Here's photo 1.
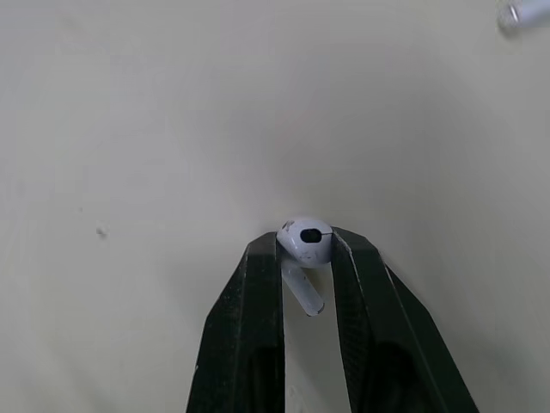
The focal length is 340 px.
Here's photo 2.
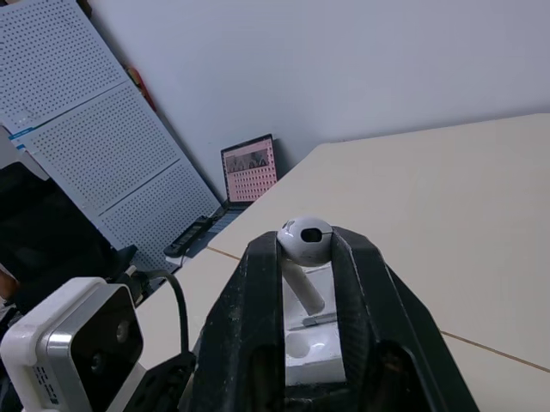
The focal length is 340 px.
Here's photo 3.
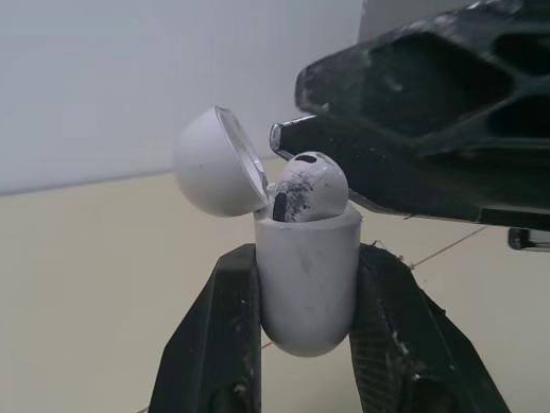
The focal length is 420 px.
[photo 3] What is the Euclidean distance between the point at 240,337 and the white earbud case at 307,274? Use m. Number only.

0.017

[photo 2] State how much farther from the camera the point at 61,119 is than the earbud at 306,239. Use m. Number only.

1.070

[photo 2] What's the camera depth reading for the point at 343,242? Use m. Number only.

0.084

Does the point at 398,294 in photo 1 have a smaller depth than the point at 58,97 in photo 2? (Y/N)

Y.

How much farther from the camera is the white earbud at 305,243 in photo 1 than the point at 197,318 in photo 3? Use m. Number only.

0.025

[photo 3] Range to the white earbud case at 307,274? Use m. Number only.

0.072

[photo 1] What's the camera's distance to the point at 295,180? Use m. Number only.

0.101

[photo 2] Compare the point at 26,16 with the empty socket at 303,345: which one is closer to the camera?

empty socket at 303,345

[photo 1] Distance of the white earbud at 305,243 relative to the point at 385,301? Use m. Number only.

0.031

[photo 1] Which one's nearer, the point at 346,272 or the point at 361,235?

point at 346,272

